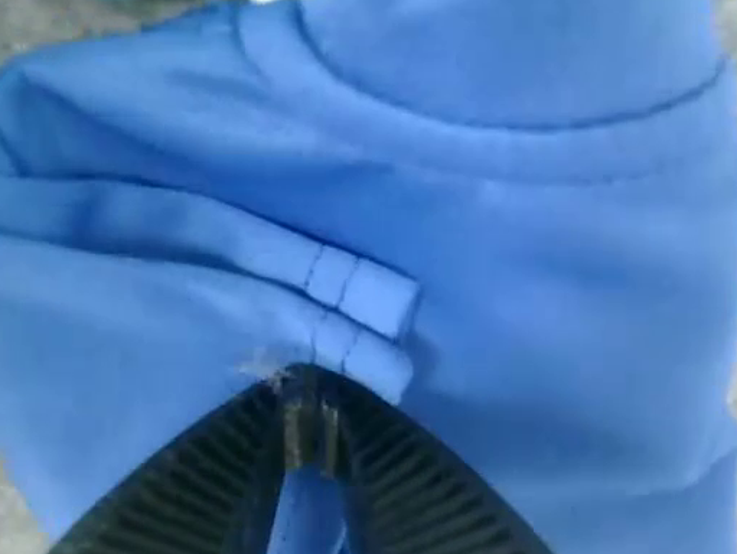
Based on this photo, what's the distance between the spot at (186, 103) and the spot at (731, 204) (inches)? 3.7
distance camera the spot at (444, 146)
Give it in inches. 4.2
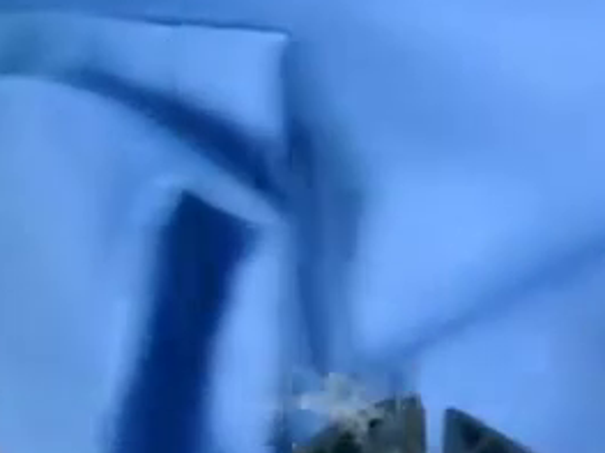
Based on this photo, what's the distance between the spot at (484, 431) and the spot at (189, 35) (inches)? 3.3
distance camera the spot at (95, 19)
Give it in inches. 6.9
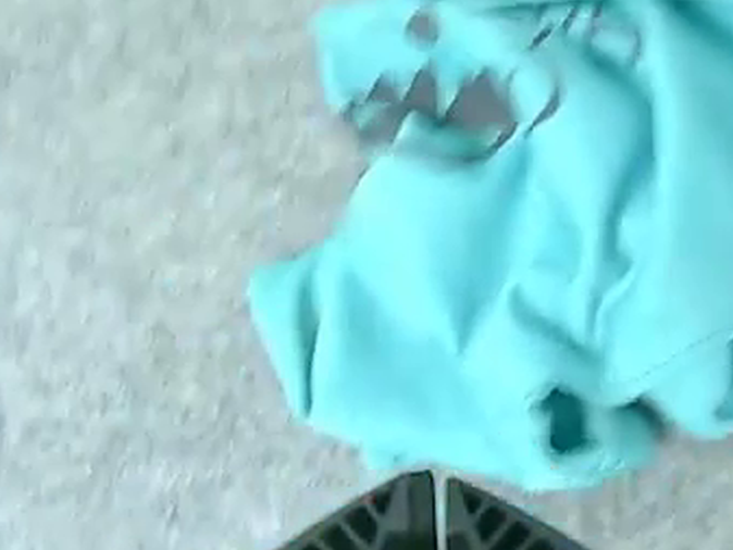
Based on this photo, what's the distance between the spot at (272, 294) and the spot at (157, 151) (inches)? 3.8
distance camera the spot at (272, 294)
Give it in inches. 12.1
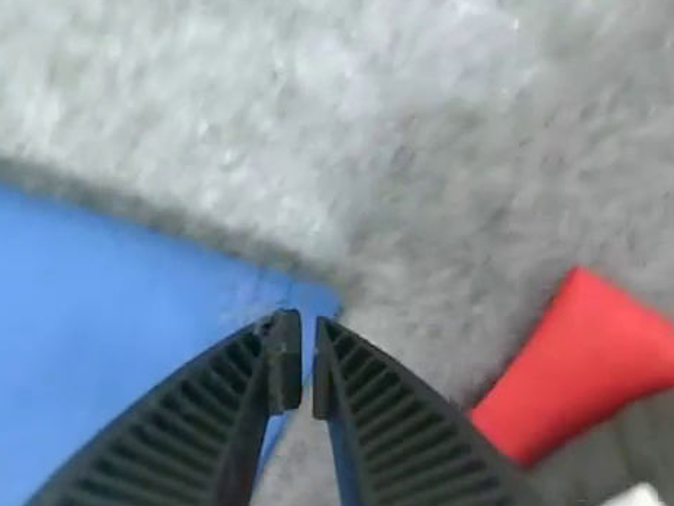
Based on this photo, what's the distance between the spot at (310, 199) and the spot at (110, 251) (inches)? 1.8
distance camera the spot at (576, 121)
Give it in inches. 5.5
